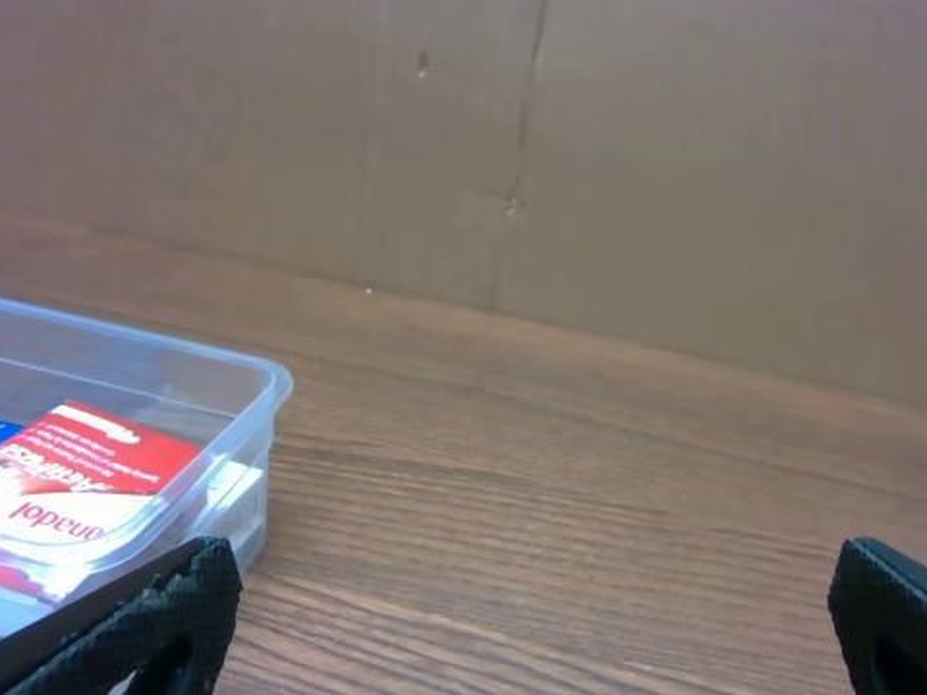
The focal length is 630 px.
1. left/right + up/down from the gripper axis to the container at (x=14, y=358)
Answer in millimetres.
266 mm left, then 68 mm down.
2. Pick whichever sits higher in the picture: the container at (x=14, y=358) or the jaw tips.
The container at (x=14, y=358).
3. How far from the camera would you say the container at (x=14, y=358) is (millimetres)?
321 mm.
